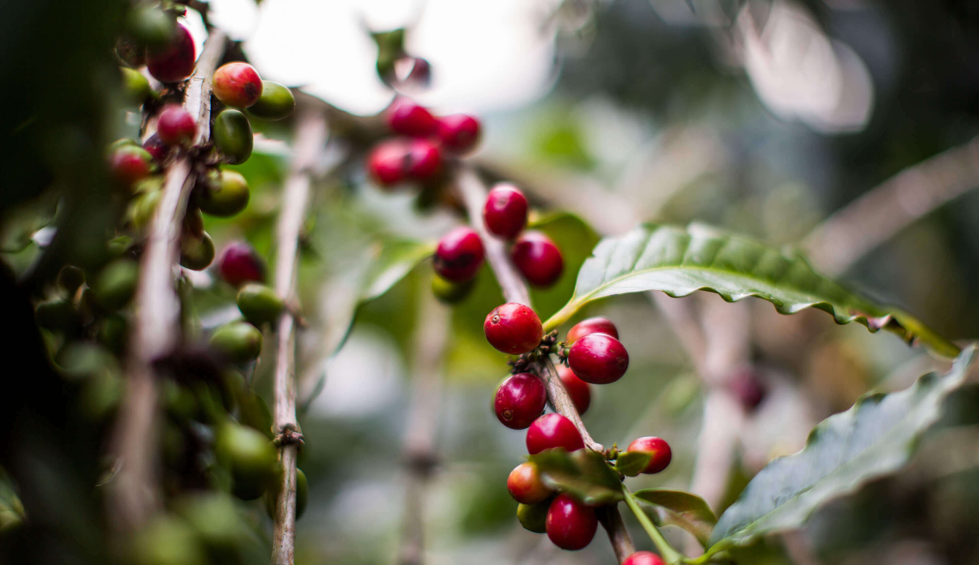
the red coffee cherry at x=513, y=328 width (real)	1.2 centimetres
the green coffee cherry at x=246, y=459 span	1.5 centimetres
